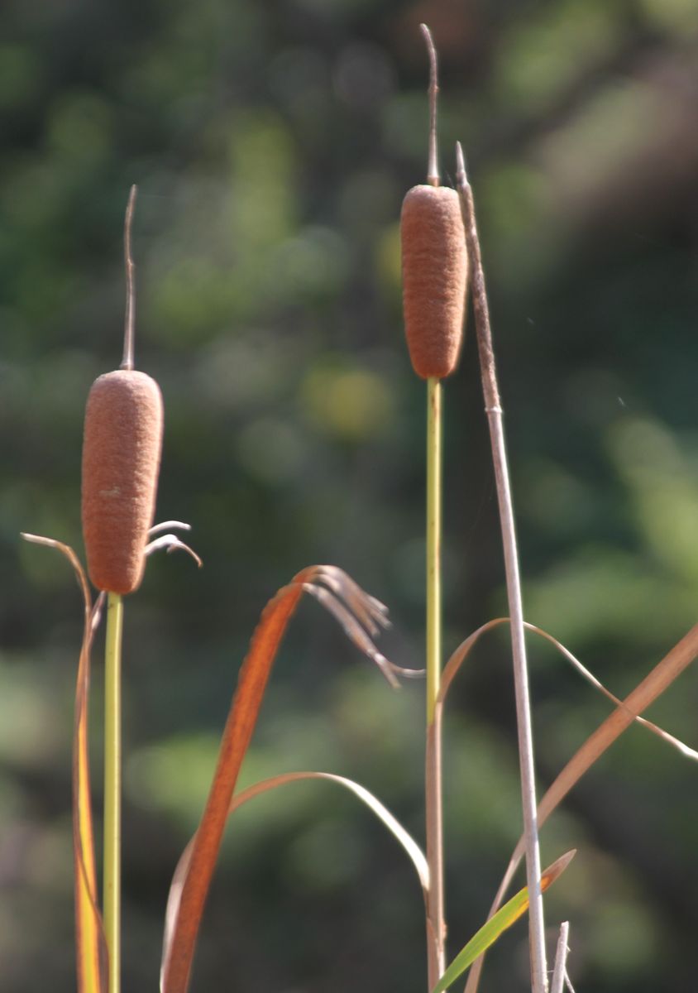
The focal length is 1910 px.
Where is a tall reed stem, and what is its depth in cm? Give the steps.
Position in the image: (435, 681)
Edges: (430, 989), (435, 378)
Size in the image = sqrt((435 - 430)^2 + (989 - 378)^2) = 611 px
True size ≈ 18.9 cm
Depth = focal length * true size / size in the image = 1910 * 18.9 / 611 = 59.1 cm
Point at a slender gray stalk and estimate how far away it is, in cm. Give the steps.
Position in the image: (128, 282)
Edges: (128, 367), (134, 184)
Size in the image = sqrt((134 - 128)^2 + (367 - 184)^2) = 183 px
True size ≈ 5.5 cm
Depth = focal length * true size / size in the image = 1910 * 5.5 / 183 = 57.4 cm
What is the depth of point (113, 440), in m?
0.576
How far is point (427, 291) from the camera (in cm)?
59.7
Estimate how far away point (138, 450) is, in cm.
57.9
